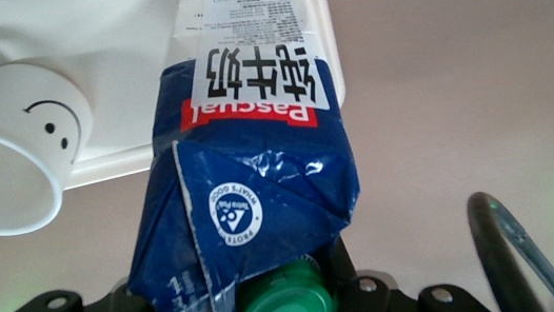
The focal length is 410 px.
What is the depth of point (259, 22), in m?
0.194
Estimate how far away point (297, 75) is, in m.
0.155
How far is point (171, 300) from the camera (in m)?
0.109
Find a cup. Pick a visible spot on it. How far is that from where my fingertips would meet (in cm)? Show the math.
Where the fingertips would meet: pixel (260, 248), depth: about 16.4 cm
Cup: pixel (19, 123), depth: about 25.1 cm
Ahead = object depth - fingertip depth = 25.1 - 16.4 = 8.7 cm
Right of the fingertips: about -15.6 cm
Down from the fingertips: about -4.5 cm
Distance = sqrt(ahead^2 + right^2 + down^2) = sqrt(8.7^2 + (-15.6)^2 + (-4.5)^2) = 18.4 cm
